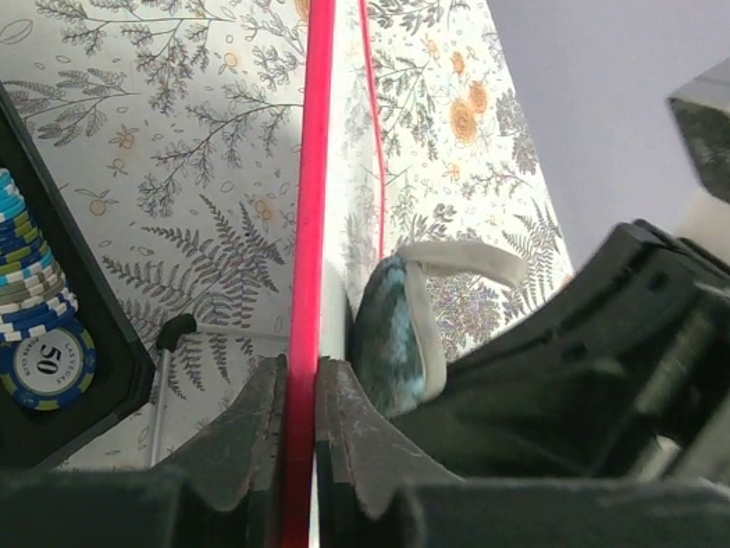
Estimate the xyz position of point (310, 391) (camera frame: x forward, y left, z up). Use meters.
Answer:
(0.117, 0.011, -0.023)

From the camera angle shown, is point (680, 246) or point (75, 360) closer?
point (680, 246)

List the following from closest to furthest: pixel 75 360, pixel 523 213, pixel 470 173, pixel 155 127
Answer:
pixel 75 360
pixel 155 127
pixel 470 173
pixel 523 213

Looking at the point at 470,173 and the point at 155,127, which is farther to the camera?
the point at 470,173

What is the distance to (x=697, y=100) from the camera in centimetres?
19.4

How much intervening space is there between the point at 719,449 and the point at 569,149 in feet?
1.845

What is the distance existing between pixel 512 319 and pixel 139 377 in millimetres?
408

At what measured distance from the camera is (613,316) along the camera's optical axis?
198mm

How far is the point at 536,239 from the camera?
63.3 centimetres

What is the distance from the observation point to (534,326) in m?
0.221

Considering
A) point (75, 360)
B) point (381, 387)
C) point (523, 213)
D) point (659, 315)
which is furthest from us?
point (523, 213)

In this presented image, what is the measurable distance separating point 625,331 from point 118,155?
0.846 ft

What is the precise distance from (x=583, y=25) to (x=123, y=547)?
27.98 inches

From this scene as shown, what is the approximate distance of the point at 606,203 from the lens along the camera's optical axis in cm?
71.4

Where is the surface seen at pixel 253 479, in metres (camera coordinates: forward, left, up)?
(0.072, 0.014, -0.025)

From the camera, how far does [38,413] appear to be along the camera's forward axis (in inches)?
8.90

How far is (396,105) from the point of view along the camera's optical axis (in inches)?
19.40

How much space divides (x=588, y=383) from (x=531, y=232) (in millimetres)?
443

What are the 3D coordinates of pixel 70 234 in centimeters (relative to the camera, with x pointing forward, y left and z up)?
(23.7, 12.2, 1.6)

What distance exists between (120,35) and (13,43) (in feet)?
0.193

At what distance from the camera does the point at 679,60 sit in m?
0.613

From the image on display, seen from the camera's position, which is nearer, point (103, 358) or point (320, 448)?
point (320, 448)

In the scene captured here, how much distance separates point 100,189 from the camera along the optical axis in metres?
0.304
